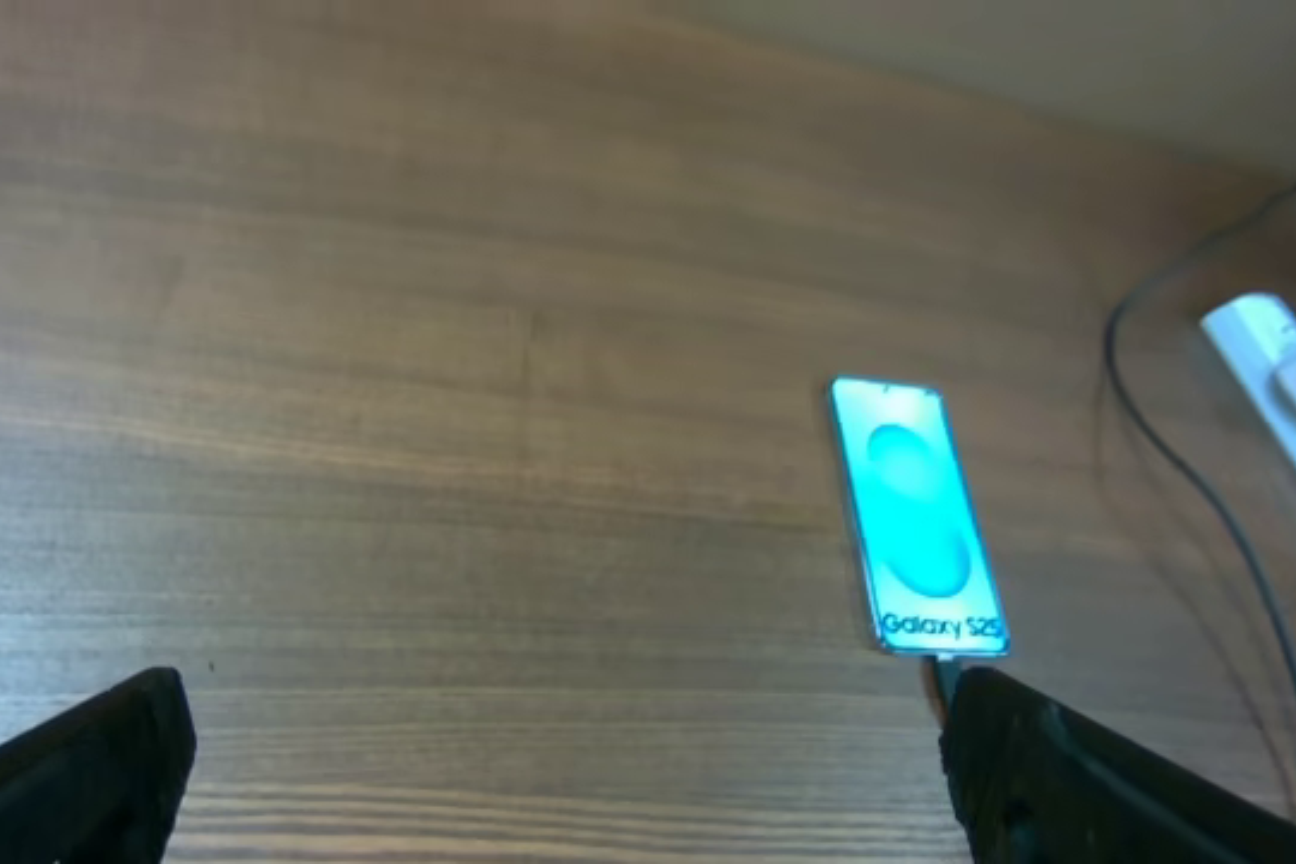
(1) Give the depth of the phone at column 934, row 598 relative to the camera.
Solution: Approximately 14.4 in.
